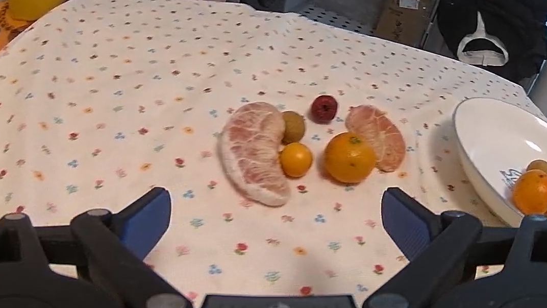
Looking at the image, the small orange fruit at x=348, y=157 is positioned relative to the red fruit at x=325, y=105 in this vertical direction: down.
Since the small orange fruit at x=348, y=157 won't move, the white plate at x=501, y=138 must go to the left in the image to meet it.
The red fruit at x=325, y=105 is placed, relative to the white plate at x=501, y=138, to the left in this shot.
